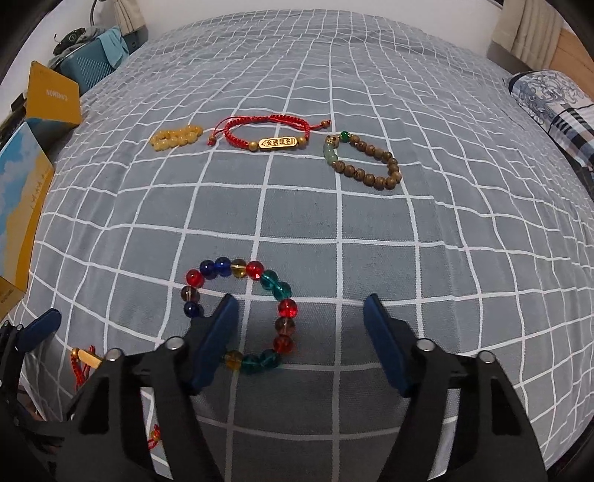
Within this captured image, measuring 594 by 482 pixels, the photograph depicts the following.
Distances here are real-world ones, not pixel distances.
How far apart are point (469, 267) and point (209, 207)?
18.0 centimetres

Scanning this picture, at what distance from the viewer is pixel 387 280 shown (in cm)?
12.0

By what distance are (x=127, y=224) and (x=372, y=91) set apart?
0.313m

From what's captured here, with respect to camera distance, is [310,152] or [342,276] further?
[310,152]

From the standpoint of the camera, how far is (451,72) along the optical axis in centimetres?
41.5

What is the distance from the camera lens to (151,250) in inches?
4.99

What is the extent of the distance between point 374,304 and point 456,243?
86mm

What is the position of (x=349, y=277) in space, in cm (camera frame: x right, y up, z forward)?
(2.5, -1.9, 12.1)

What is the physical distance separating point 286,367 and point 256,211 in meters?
0.093

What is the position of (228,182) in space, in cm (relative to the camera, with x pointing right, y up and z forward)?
(-5.3, 4.1, 15.0)

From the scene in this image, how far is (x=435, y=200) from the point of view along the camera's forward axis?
14.9cm

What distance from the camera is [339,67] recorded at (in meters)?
0.317

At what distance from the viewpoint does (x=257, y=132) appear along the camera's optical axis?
17.7 cm

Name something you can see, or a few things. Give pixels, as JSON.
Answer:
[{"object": "colourful bead bracelet", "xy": [259, 307]}]

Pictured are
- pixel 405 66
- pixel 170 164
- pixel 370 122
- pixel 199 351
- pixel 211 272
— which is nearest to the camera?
pixel 199 351

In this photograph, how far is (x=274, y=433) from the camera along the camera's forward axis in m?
0.077

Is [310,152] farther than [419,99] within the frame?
No

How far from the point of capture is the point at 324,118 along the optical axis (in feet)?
0.639
